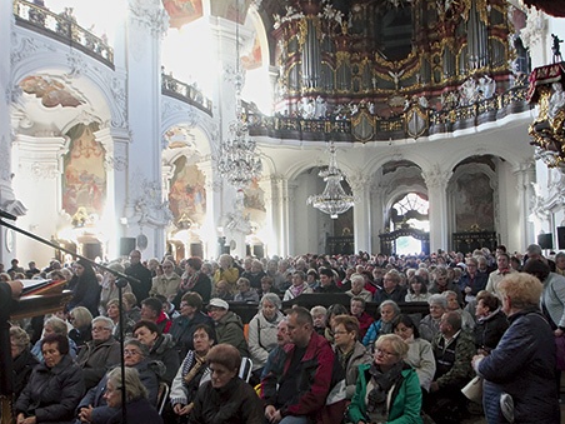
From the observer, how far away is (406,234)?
1091 inches

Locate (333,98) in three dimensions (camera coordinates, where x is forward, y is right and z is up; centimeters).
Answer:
(2532, 213, 479)

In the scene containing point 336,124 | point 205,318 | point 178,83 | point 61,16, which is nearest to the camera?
point 205,318

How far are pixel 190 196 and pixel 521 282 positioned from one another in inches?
762

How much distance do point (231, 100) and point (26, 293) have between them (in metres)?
18.8

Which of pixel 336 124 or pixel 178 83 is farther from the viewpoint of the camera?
pixel 336 124

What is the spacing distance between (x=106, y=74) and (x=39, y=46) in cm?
223

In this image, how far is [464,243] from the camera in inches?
1065

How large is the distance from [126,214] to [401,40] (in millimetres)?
17878

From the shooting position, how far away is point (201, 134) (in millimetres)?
19068

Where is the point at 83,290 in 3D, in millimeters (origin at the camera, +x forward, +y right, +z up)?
(8094, -2714, -1072)

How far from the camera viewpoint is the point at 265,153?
2508 cm

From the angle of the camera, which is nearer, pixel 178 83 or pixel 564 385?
pixel 564 385

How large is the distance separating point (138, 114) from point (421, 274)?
9540 mm

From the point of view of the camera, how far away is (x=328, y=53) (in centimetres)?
2562

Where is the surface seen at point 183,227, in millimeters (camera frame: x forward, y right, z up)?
(21444, -3571, -539)

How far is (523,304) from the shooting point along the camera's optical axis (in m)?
3.21

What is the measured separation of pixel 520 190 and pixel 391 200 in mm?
6415

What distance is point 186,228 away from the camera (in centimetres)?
2148

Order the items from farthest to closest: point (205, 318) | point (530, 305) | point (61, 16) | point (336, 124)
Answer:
point (336, 124) > point (61, 16) > point (205, 318) > point (530, 305)

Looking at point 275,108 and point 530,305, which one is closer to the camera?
point 530,305

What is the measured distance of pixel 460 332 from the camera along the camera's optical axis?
18.4ft

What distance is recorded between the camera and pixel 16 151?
1798cm
